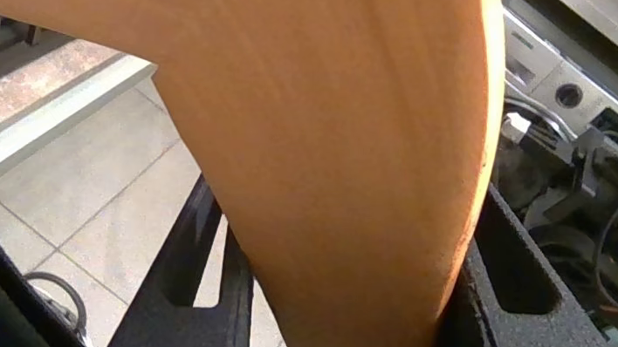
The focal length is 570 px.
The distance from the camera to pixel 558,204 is fifty centimetres.
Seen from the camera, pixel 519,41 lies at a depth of one hundred twenty-six centimetres.
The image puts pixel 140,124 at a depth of one hundred seventy-three centimetres.
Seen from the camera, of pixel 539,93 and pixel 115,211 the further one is pixel 115,211.
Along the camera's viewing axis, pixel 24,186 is one hundred forty-two centimetres out.
